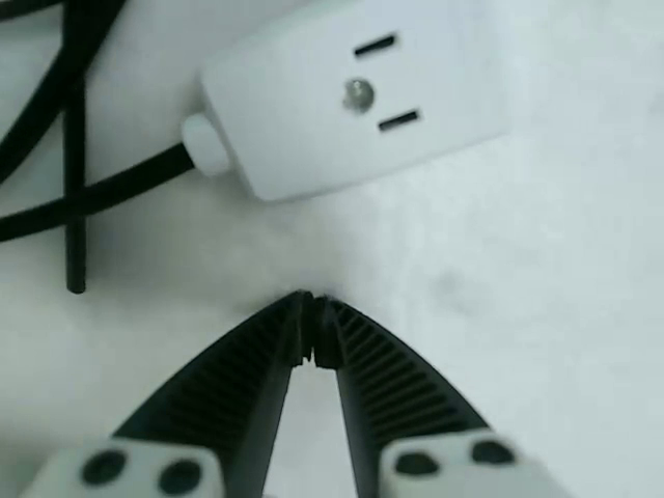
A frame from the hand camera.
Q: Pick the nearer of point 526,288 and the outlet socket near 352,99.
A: The outlet socket near 352,99 is closer.
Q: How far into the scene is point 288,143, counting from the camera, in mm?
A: Around 83 mm.
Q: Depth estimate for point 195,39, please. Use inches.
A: Approximately 3.8 in.
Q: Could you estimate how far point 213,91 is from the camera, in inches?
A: Roughly 3.2 in.
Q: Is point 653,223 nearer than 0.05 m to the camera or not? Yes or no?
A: no
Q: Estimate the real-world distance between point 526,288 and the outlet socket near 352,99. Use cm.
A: approx 6.9 cm
